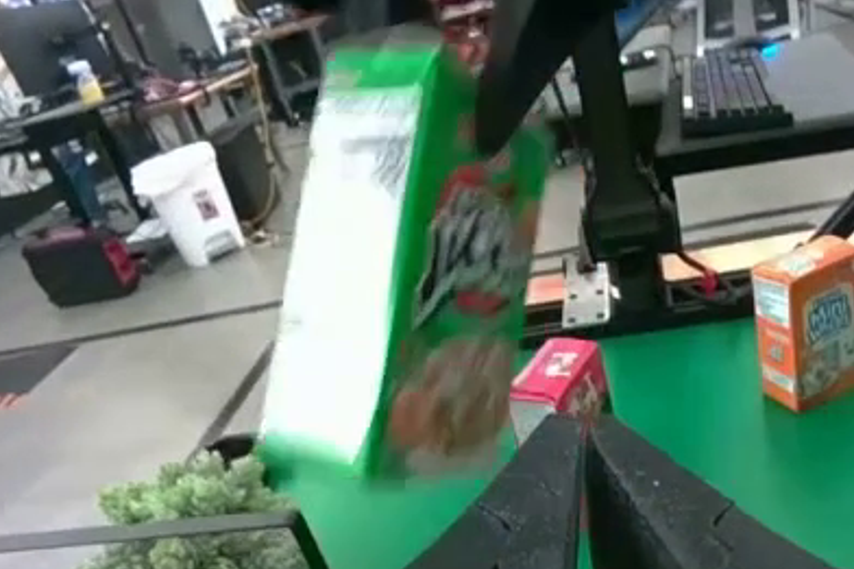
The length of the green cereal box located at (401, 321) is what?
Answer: about 11.5 cm
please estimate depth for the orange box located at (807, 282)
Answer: about 52.1 cm
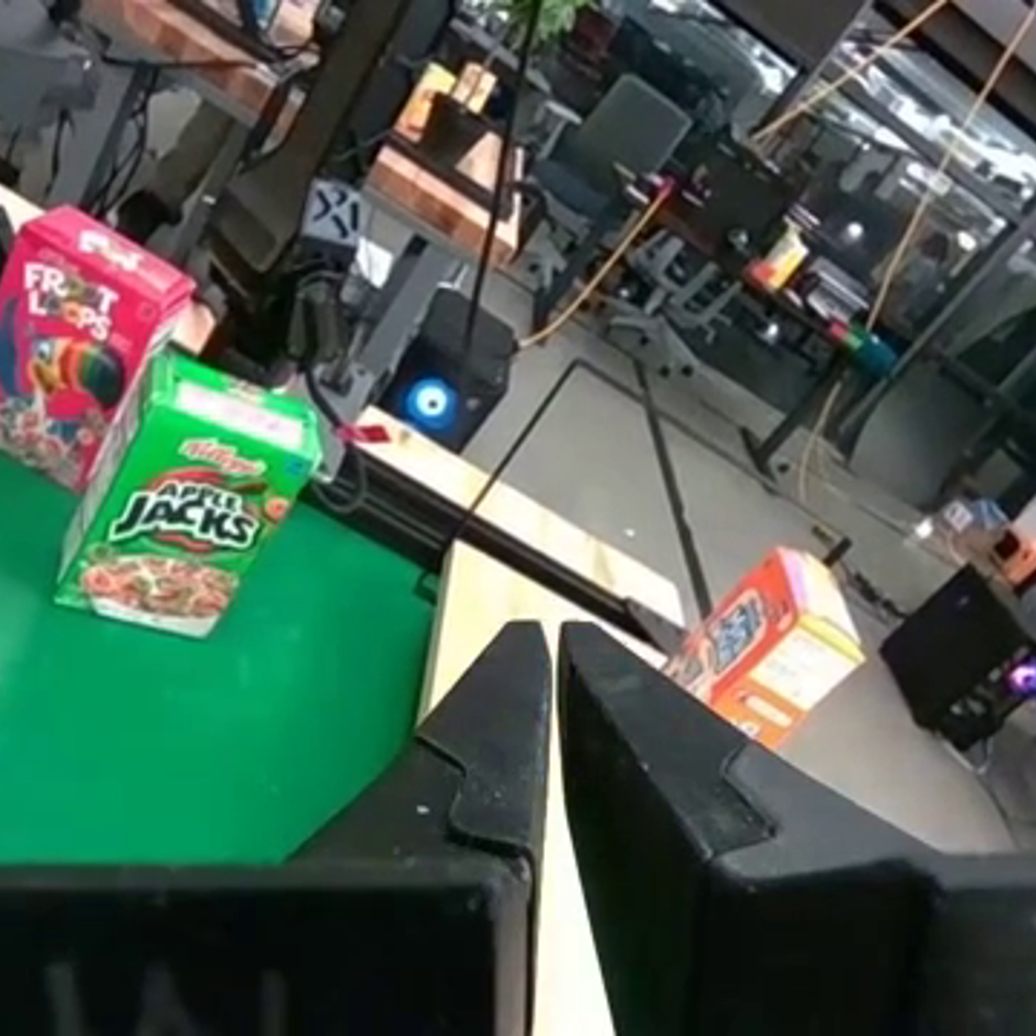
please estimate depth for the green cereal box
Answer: about 38.9 cm
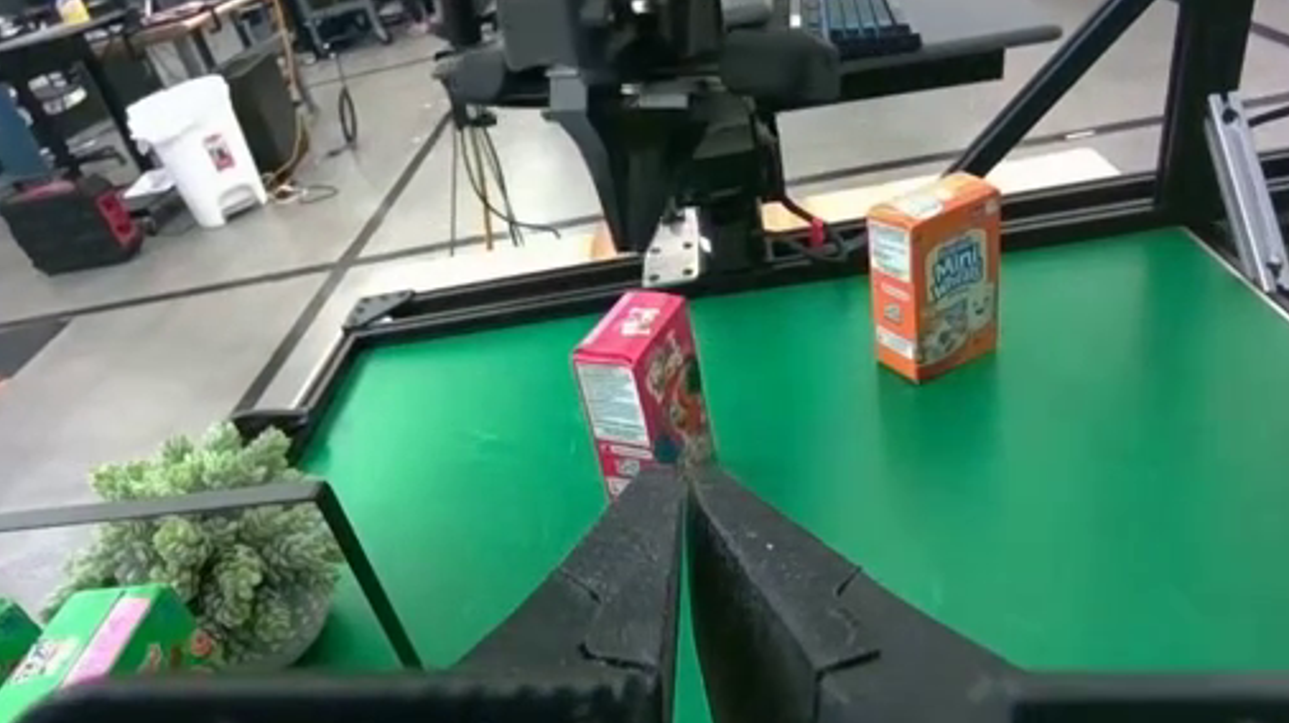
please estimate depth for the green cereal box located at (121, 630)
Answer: about 29.2 cm
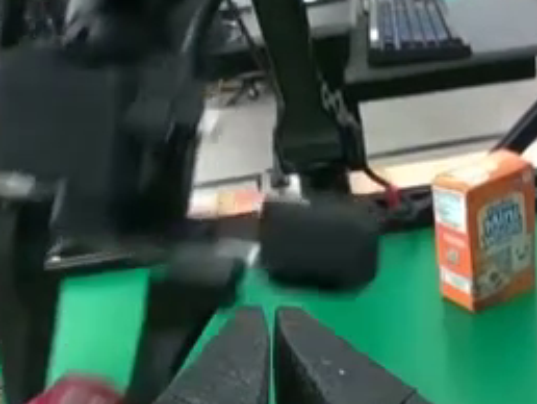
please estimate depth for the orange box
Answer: about 54.8 cm
